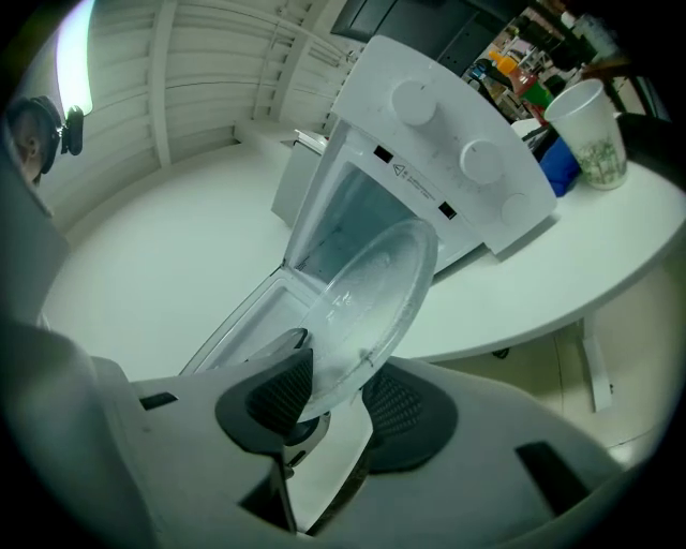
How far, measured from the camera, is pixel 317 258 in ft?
1.458

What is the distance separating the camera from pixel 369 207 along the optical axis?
0.459m

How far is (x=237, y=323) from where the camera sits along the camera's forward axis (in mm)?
289

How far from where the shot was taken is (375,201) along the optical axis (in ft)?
1.436

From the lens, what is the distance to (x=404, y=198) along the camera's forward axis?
18.3 cm

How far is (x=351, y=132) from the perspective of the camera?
0.513 ft

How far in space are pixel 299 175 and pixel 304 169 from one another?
4.8 centimetres

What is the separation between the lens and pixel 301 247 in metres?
0.321

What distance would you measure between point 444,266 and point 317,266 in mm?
308

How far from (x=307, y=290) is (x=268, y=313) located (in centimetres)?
10.4

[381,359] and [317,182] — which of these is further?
[317,182]

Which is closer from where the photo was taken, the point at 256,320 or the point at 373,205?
the point at 256,320

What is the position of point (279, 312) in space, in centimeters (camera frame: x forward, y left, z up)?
(34.4, 14.4, -8.9)

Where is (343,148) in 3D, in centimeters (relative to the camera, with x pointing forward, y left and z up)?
(17.3, 0.0, 15.5)

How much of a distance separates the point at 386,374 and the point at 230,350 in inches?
13.02

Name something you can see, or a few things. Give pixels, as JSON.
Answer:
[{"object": "plate", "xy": [375, 291]}]

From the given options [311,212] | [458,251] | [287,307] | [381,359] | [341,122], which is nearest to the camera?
[381,359]

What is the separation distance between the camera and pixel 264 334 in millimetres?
314
